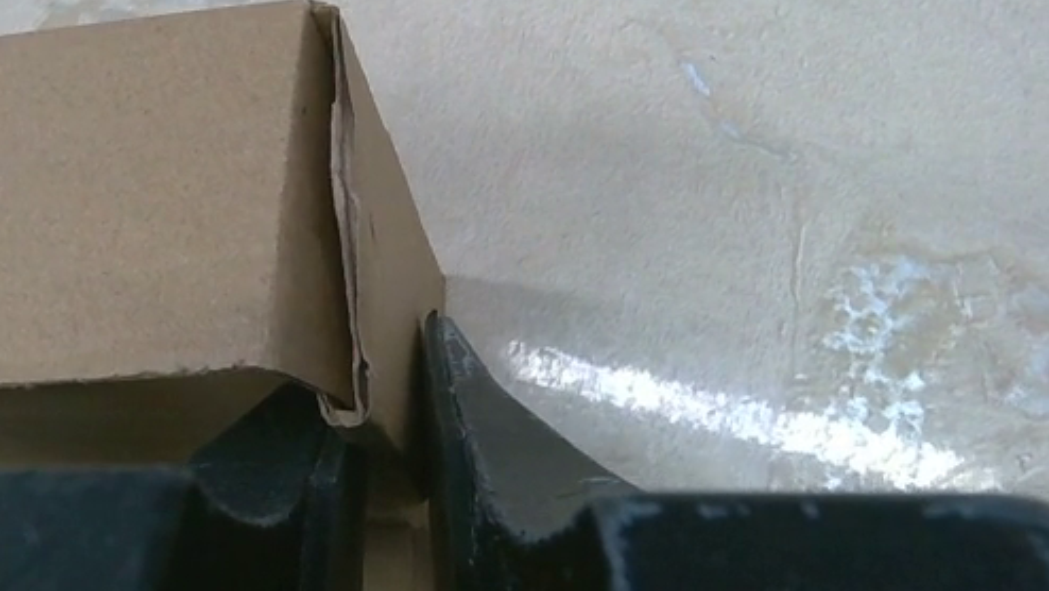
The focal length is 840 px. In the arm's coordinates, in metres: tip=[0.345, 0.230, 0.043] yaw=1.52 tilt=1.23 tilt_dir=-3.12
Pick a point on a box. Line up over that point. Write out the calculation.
Box: pixel (54, 247)
Going straight down, the gripper lands at: (395, 334)
Error right in the picture ≈ -0.024 m
Error up in the picture ≈ -0.004 m
Picture right, in the arm's axes = (cos(yaw), sin(yaw)) = (cos(1.52), sin(1.52)) = (0.051, 0.999)
Picture up, in the arm's axes = (-sin(yaw), cos(yaw)) = (-0.999, 0.051)
Move = error right × picture right + error up × picture up = -0.024 × (0.051, 0.999) + (-0.004) × (-0.999, 0.051) = (0.003, -0.024) m
New position = tip + move = (0.345, 0.230) + (0.003, -0.024) = (0.348, 0.206) m
Length of the move = √(0.003² + (-0.024)²) = 0.024 m
Already lined up (within 0.02 m)? 0.024 ≥ 0.02, so no
